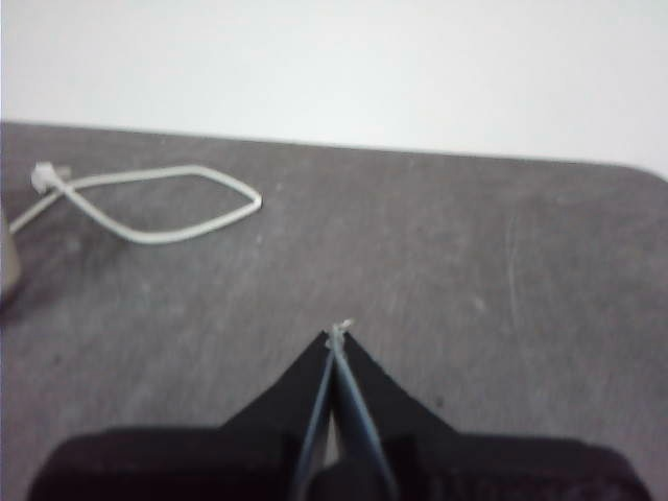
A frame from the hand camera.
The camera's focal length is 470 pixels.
Input: How far off is the spot at pixel <144, 84> from whoever took this picture? Round it. Write numbers in words.
Output: seventy-two centimetres
Input: Between the spot at pixel <71, 246> and the spot at pixel <431, 111>, what's the distance? Round it. Write numbers in words.
Output: fifty-two centimetres
Input: Depth of the spot at pixel <431, 111> from the viewer? Round it. Write numbers in words.
Output: seventy-two centimetres
